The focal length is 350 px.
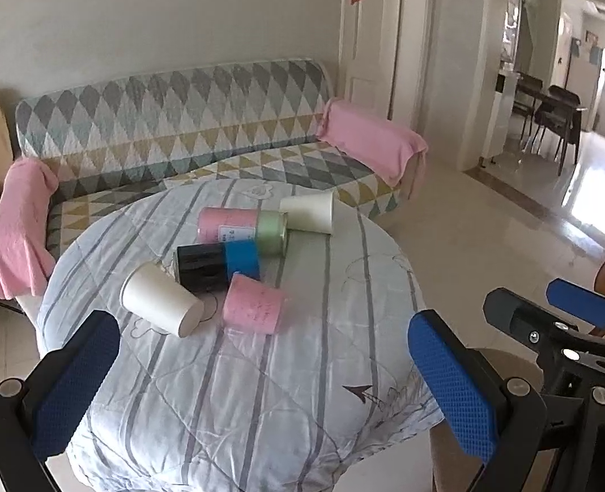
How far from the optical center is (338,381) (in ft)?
1.226

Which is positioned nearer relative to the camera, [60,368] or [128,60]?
[60,368]

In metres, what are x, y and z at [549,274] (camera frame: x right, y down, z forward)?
(1.451, 0.201, 1.663)

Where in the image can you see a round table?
(269, 384)

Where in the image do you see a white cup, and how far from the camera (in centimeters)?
(162, 307), 37.6 centimeters

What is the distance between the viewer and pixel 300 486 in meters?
0.317

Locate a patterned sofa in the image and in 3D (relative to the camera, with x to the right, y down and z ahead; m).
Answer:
[201, 134], at (-0.448, -0.498, 1.468)

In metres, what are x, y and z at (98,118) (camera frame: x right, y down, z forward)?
(-0.837, -0.516, 1.193)

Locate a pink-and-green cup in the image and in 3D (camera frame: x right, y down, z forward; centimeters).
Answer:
[244,228], at (-8.4, -2.6, 50.1)

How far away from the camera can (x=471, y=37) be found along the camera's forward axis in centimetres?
205.4

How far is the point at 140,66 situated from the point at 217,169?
24.77 inches

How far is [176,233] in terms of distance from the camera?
0.559 m

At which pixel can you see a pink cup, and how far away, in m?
(255, 313), 0.391 m

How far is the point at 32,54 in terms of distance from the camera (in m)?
0.989

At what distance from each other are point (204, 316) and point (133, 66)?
4.678 feet

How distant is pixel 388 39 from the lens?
8.098 feet

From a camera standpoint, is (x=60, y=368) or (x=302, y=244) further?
(x=302, y=244)

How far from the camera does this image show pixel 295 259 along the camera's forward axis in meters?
0.536

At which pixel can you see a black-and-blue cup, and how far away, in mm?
(218, 264), 442 mm

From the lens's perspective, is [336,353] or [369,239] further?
[369,239]

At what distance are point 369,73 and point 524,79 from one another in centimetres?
216.3

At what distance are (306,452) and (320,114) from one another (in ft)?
5.647

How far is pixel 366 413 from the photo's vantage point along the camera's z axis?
1.164 ft
